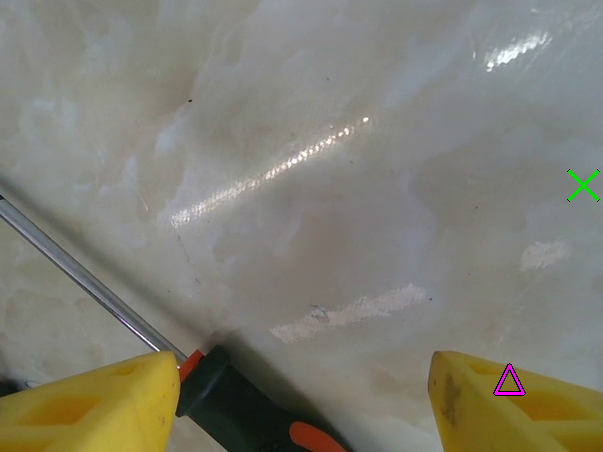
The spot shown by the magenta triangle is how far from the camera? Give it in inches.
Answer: 2.9 inches
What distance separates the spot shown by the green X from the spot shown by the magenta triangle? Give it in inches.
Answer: 1.9 inches
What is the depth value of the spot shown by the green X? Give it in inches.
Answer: 3.3 inches
